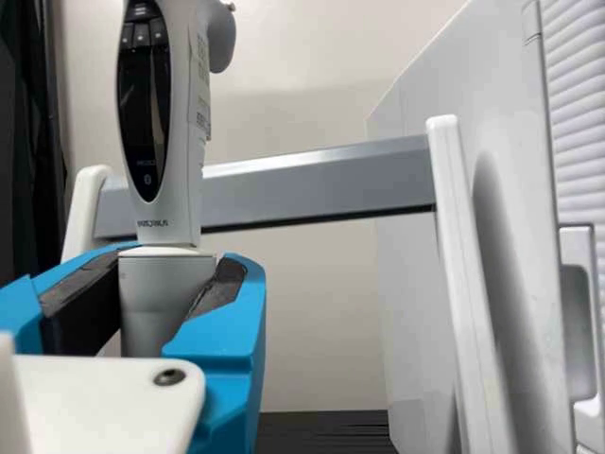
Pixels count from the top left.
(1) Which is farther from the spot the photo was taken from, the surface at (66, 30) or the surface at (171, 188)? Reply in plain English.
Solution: the surface at (66, 30)
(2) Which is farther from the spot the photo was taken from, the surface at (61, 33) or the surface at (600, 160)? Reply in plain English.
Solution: the surface at (61, 33)
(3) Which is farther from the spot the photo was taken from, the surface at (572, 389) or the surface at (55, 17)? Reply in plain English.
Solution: the surface at (55, 17)
